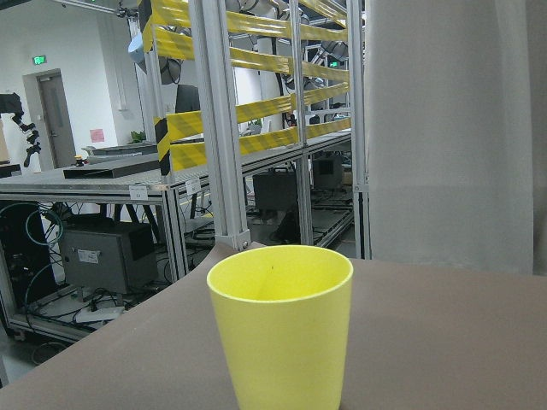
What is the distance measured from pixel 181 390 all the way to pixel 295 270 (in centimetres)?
11.3

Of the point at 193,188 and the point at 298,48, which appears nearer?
the point at 193,188

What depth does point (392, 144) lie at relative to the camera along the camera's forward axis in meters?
0.943

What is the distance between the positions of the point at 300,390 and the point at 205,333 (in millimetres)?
151

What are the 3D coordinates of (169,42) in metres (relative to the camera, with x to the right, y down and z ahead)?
(-0.343, -0.543, 1.308)

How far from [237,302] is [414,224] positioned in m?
0.865

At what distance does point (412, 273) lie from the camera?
407mm

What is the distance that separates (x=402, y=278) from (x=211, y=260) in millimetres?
211

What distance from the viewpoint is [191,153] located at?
1427 millimetres

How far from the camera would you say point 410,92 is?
922 millimetres

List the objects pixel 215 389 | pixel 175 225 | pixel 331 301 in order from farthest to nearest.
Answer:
pixel 175 225
pixel 215 389
pixel 331 301

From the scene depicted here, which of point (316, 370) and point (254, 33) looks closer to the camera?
point (316, 370)

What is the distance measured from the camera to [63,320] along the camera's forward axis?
1.847 metres

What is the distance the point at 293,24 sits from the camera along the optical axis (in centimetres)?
213.9

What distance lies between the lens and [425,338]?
29.8 cm

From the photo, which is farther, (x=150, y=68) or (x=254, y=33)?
(x=254, y=33)

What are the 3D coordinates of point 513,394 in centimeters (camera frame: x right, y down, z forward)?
(14.3, 11.2, 23.6)

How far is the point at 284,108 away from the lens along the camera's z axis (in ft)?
6.928

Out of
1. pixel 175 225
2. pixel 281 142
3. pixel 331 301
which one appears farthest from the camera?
pixel 281 142

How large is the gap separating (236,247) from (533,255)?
2.399ft

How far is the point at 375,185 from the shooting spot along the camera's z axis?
0.962 m

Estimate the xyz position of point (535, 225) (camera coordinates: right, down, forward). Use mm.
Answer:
(566, 40, 855)

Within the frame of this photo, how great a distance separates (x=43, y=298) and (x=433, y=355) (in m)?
2.289
